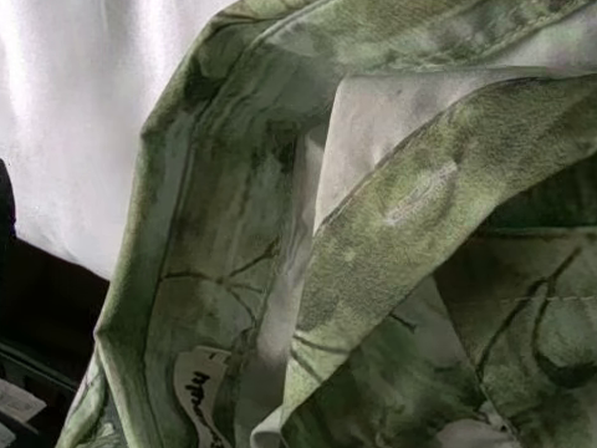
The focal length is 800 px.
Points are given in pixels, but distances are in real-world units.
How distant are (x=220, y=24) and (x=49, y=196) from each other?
18.7 cm

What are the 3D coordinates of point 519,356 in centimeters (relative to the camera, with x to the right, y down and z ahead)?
(4.8, 2.9, 17.9)

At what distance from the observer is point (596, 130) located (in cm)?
14.7

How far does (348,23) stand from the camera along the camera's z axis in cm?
17.6

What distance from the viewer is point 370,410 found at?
0.632 ft

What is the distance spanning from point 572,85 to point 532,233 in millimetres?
31

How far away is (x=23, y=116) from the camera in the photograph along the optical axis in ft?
1.059

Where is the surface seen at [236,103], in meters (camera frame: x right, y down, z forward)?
(-0.016, -0.031, 0.206)

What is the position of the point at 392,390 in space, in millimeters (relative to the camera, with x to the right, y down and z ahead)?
(22, 39, 189)

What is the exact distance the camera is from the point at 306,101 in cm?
20.3

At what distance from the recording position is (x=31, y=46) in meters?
0.292

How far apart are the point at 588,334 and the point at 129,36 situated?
17.3 cm

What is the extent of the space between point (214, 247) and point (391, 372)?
0.211 feet

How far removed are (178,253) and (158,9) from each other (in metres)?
0.080

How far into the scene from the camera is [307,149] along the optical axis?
0.212m

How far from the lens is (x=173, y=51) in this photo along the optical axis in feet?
0.833

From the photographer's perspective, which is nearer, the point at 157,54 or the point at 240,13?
the point at 240,13

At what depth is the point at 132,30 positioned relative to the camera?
261 mm

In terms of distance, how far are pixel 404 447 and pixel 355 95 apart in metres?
0.089
